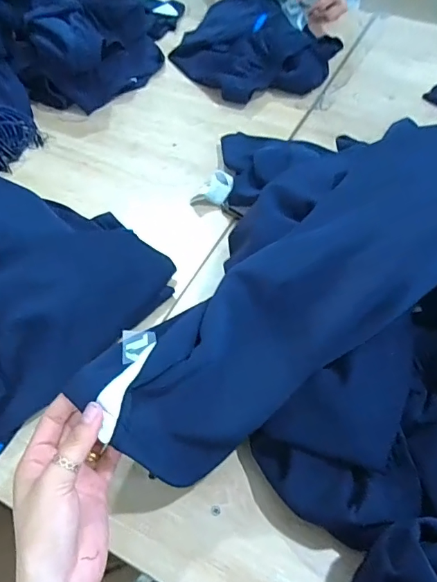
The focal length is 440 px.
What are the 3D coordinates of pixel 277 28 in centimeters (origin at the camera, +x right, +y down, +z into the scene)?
(10.9, -49.0, 85.6)

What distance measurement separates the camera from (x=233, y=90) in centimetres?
80.2

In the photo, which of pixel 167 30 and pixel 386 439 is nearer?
pixel 386 439

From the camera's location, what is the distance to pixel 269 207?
0.468m

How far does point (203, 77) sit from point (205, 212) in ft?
1.163

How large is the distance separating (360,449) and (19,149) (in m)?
0.648

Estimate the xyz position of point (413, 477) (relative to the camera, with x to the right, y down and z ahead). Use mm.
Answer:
(164, 158, 372)

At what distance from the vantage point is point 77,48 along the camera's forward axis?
0.722 m

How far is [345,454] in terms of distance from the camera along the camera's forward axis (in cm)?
36.8

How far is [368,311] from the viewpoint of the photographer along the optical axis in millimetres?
360

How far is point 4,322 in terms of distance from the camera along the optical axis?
43.8cm

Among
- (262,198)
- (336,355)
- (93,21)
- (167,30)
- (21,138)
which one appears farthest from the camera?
(167,30)

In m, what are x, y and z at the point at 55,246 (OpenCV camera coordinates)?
(-0.188, -0.051, 0.502)

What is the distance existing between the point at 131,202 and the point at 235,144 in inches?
7.62

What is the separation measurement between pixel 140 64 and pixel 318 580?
851mm

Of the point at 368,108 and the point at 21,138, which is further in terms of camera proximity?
the point at 368,108

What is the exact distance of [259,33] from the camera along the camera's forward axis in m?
0.847

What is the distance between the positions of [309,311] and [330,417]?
93mm

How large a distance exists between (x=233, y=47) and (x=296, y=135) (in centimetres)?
24.6

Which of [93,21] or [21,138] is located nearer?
[21,138]

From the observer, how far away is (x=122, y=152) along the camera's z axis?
71.5 cm

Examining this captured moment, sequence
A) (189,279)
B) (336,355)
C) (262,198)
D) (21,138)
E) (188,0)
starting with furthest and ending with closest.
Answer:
(188,0)
(21,138)
(189,279)
(262,198)
(336,355)

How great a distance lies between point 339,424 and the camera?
14.64 inches
